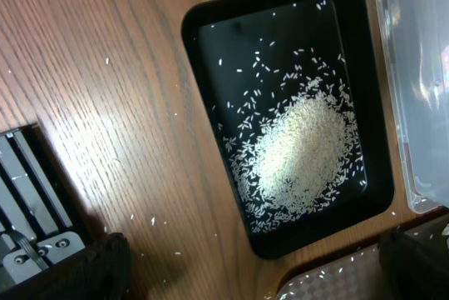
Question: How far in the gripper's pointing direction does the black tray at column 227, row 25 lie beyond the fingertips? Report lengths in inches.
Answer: 9.3

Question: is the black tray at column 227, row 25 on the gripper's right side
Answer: no

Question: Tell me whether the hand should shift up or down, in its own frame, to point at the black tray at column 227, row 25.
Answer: up

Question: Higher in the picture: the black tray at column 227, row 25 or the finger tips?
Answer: the black tray at column 227, row 25

